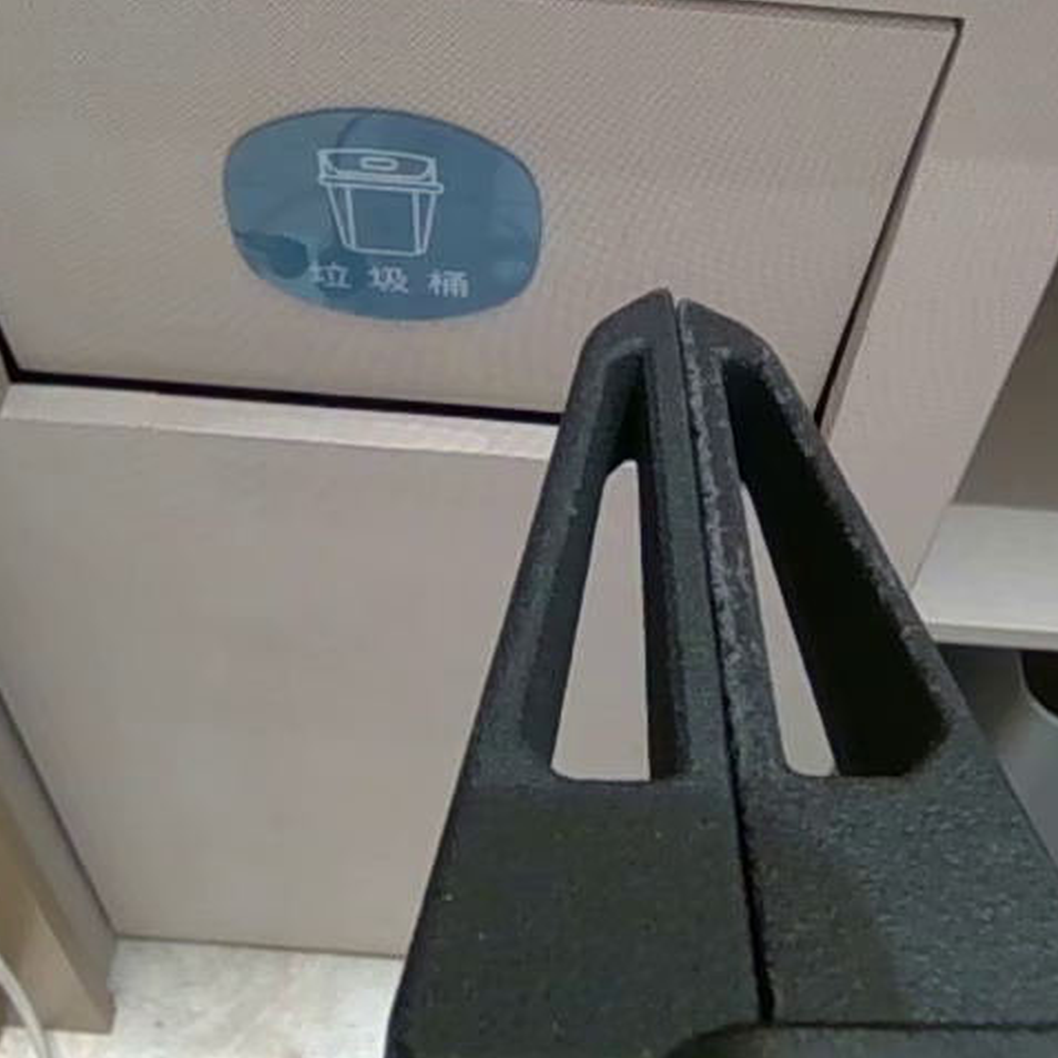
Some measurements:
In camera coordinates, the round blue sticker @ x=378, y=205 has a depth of 17.5 inches.
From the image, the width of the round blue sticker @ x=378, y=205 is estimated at 3.9 inches.
